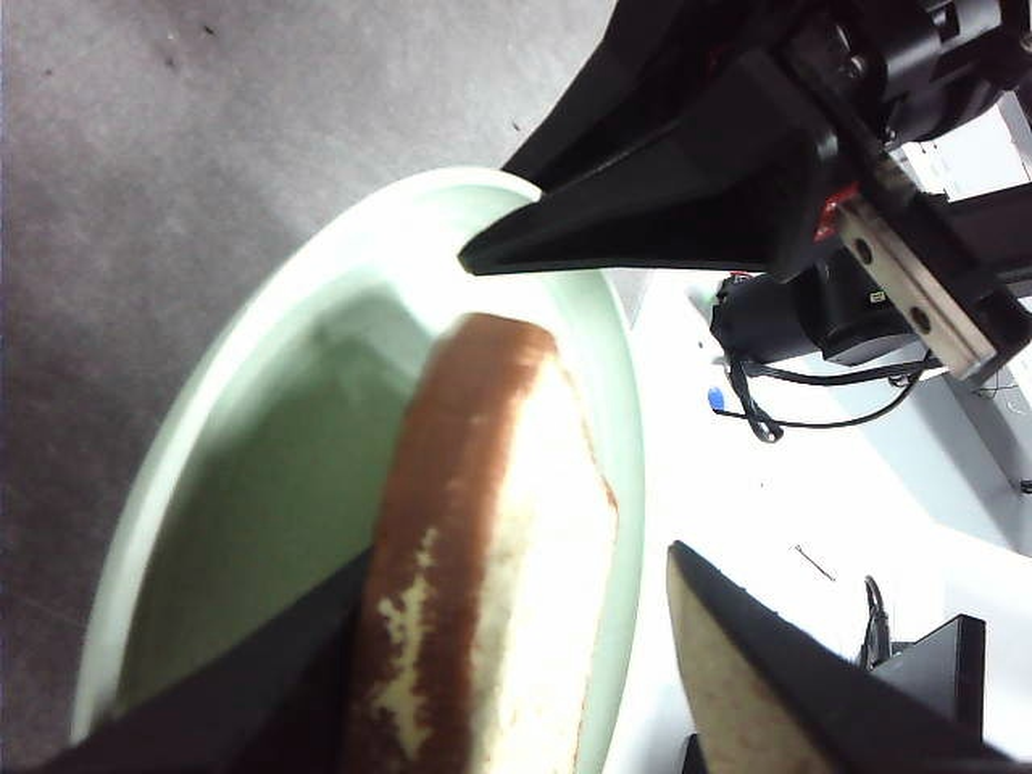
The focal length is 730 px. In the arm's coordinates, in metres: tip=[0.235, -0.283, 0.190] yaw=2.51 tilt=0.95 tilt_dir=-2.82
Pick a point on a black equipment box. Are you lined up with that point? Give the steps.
Black equipment box: at (936, 661)
Spot straight below the gripper: (534, 563)
Offset right in the image ≈ 0.315 m
Offset up in the image ≈ -0.015 m
Image right, in the arm's axes = (cos(yaw), sin(yaw)) = (cos(2.51), sin(2.51)) = (-0.807, 0.590)
Image up, in the arm's axes = (-sin(yaw), cos(yaw)) = (-0.590, -0.807)
Move = offset right · image right + offset up · image up = 0.315 · (-0.807, 0.590) + (-0.015) · (-0.590, -0.807) = (-0.245, 0.198) m
Target = tip + move = (0.235, -0.283) + (-0.245, 0.198) = (-0.010, -0.085) m
Distance to move = √((-0.245)² + 0.198²) = 0.315 m
Lined up (within 0.02 m)? 0.315 ≥ 0.02, so no
